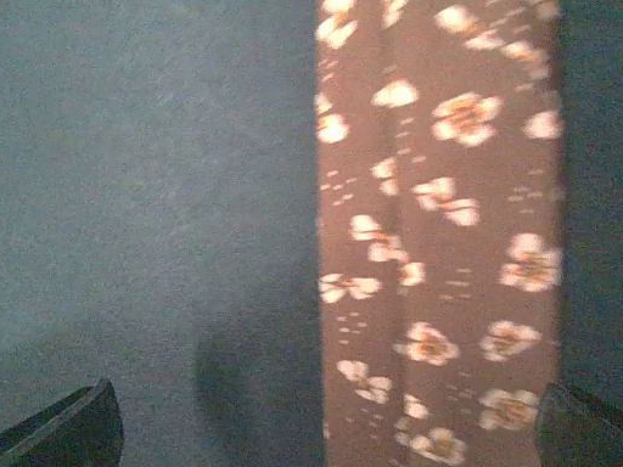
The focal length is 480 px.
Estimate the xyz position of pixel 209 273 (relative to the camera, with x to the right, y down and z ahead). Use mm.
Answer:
(-25, 10, 116)

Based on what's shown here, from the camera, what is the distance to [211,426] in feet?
0.40

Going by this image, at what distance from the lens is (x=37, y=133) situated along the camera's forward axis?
12.0 cm

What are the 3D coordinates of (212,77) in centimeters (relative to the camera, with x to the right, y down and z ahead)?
(-2.3, -3.6, 11.1)

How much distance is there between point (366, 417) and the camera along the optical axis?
0.11 metres

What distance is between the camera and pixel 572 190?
0.10 metres

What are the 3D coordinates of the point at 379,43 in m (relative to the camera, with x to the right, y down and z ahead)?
(0.015, -0.041, 0.103)

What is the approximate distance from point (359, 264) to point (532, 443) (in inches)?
2.22

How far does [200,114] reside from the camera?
0.11 meters

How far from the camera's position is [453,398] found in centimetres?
10.9

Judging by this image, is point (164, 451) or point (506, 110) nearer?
point (506, 110)

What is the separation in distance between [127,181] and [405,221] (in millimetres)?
68

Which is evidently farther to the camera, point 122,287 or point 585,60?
point 122,287

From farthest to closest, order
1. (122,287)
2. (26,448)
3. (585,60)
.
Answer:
1. (122,287)
2. (585,60)
3. (26,448)

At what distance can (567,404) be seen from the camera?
0.08 m

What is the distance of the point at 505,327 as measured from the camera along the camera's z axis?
105 mm

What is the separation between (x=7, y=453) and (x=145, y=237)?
2.41 inches

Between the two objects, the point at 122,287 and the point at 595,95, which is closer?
the point at 595,95

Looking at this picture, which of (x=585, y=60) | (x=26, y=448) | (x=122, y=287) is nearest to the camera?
(x=26, y=448)

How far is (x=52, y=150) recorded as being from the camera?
12.0 centimetres

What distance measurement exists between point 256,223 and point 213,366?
0.125ft

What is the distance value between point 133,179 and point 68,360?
0.171 feet

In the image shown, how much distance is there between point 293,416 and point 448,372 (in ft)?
0.13
